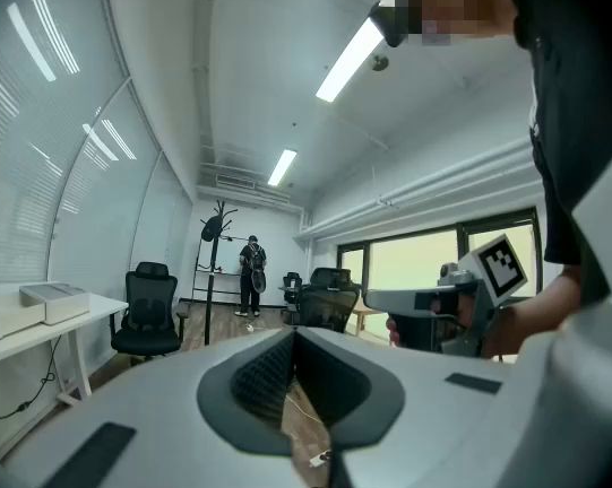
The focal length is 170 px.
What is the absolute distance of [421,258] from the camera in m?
2.166

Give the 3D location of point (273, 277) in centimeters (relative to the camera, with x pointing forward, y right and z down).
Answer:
(404.4, -79.2, 81.7)

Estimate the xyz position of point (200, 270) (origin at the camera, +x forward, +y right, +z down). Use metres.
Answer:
(3.340, -2.314, 0.596)

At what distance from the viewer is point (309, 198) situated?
446.4 cm

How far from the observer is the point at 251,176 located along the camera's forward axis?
151.22 inches

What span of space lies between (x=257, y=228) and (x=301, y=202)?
1.324 m

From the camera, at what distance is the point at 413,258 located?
2.275 meters

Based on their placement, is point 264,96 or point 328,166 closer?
point 264,96

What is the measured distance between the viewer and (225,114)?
2.145 metres

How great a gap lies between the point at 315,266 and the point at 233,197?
8.325ft

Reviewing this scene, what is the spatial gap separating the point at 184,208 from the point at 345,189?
128.04 inches

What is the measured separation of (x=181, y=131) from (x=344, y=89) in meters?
2.335

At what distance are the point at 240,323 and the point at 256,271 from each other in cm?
101.7

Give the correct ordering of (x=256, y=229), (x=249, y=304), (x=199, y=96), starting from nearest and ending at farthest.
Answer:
(x=199, y=96) → (x=249, y=304) → (x=256, y=229)

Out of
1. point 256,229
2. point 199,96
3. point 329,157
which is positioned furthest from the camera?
point 256,229

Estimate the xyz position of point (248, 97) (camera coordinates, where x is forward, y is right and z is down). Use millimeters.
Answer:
(1878, -775, -2079)

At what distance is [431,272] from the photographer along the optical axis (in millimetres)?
1991

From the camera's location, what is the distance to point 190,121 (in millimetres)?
2014

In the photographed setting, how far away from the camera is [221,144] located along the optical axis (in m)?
2.795

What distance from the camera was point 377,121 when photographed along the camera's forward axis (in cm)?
213.8

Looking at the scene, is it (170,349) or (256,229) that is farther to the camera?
(256,229)

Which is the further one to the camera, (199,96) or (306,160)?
(306,160)

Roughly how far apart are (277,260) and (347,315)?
2.922m
